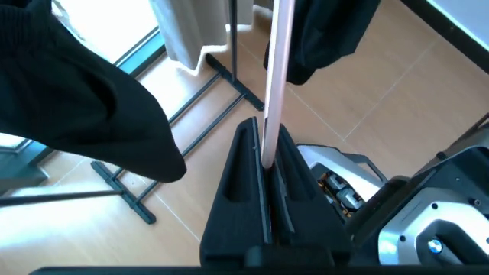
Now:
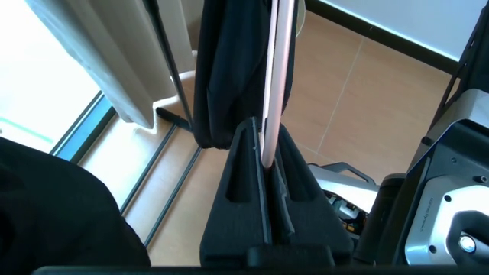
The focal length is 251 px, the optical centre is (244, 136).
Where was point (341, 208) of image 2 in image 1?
[347, 196]
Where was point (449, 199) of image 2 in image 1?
[435, 207]
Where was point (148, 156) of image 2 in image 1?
[188, 96]
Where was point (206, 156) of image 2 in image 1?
[240, 110]
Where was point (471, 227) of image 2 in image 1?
[445, 234]
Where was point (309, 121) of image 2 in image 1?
[346, 107]
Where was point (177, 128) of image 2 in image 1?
[220, 78]
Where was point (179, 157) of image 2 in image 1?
[214, 105]
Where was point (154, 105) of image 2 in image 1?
[203, 48]
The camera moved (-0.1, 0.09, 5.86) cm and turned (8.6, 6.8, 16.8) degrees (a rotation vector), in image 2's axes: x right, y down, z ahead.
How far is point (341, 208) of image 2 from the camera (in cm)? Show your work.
Match in image 1: (347, 196)
Lens distortion: small
With the camera's turn undone = (347, 196) rotated by (-8.6, -6.8, -16.8) degrees = (335, 205)
Disparity in x = 335 - 341 = -6 px, too small to triangulate
Estimated depth ≈ 97.1 cm
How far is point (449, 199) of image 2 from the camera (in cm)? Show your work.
Match in image 1: (435, 207)
Lens distortion: small
With the camera's turn undone = (435, 207) rotated by (-8.6, -6.8, -16.8) degrees = (414, 189)
Disparity in x = 414 - 449 = -35 px
Pixels from centre = 414 - 244 = 170 px
Depth = (focal length · move right - pixels from centre · move ahead) / disparity = (251 · (-0.1) - 170 · 5.86) / (-35) = (-25.1 - 996.2) / (-35) = -1021.3 / (-35) = 29.2 cm
